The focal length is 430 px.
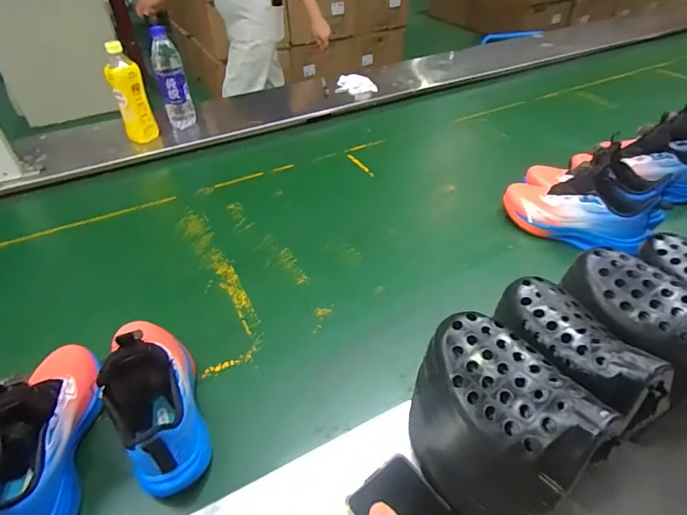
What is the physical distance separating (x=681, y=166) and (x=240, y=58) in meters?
1.67

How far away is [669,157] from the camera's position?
81.3 cm

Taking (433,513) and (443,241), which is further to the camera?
(443,241)

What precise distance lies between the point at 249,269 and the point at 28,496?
403 mm

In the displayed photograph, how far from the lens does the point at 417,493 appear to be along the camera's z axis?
407 millimetres

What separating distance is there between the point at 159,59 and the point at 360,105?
0.55 meters

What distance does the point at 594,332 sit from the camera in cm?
36.4

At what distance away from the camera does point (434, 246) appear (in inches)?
29.80

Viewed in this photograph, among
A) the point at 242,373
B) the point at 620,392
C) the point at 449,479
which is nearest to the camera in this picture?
the point at 620,392

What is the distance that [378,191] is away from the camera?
3.140 feet

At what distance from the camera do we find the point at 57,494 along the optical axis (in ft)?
1.39

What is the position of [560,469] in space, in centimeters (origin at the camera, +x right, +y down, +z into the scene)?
(14.4, 14.1, 29.2)

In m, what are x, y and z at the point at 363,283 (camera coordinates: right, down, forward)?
(0.031, 0.041, 0.689)

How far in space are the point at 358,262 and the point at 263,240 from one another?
7.10 inches

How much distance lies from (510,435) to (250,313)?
42.4 centimetres

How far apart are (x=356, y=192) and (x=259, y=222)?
0.732 ft

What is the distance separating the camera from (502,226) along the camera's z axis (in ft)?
2.69

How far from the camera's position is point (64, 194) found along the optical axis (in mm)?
911

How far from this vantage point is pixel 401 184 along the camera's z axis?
0.99 m

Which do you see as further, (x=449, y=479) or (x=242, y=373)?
(x=242, y=373)

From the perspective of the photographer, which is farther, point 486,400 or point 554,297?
point 554,297

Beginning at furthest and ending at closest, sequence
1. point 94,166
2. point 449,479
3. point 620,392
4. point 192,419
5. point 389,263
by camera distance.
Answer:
point 94,166 > point 389,263 > point 192,419 > point 449,479 > point 620,392

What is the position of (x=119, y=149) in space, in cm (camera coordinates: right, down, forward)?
(-53.1, -25.5, 101.3)
